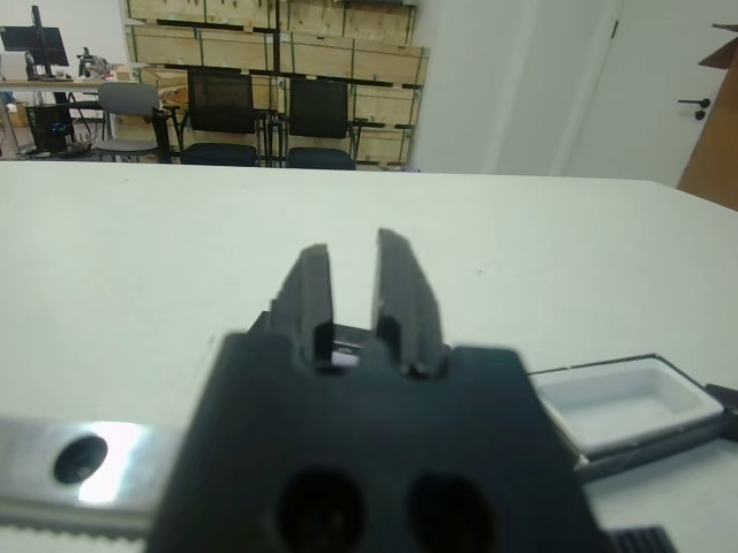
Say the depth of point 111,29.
2.53 m
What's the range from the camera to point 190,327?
0.21 m
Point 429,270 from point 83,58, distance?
3.44 m
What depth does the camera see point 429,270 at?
0.30 m
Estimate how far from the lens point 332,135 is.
2.24 m
